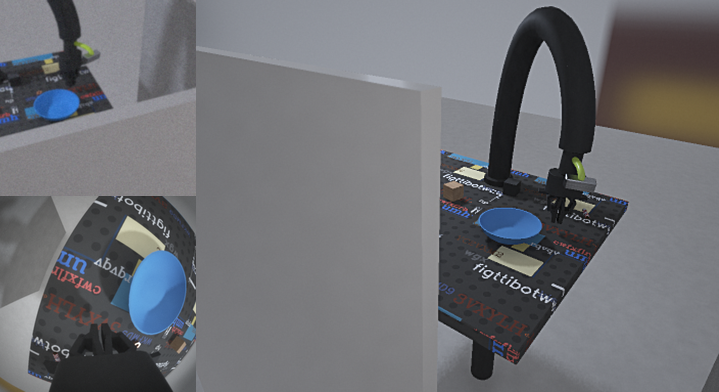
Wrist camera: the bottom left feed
The depth of the battery at (56,356) is sixteen centimetres.
Looking through the camera, point (53,264) is about eighty-nine centimetres away.
In camera coordinates, the bowl at (156,293) has a depth of seventeen centimetres.
Between point (112,287) and the nut at (136,342), the more distant from the lens is the nut at (136,342).
Relative to the camera, point (120,204) sits at a depth of thirteen centimetres.
